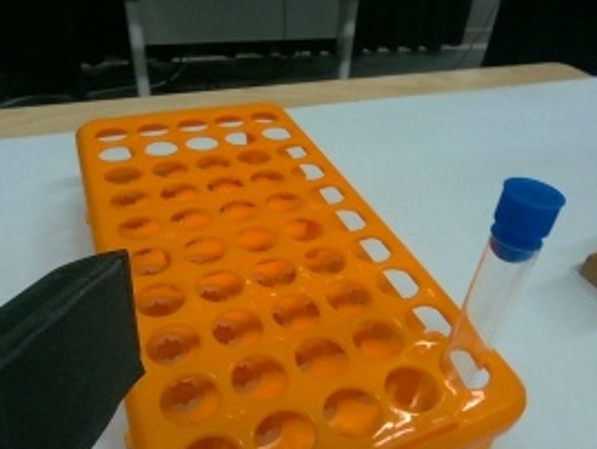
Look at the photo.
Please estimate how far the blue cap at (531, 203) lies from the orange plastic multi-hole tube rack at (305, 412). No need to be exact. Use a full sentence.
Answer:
The actual distance between the blue cap at (531, 203) and the orange plastic multi-hole tube rack at (305, 412) is close to 0.09 m.
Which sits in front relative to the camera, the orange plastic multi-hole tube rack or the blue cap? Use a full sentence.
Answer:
Of the orange plastic multi-hole tube rack and the blue cap, the camera is closer to the blue cap.
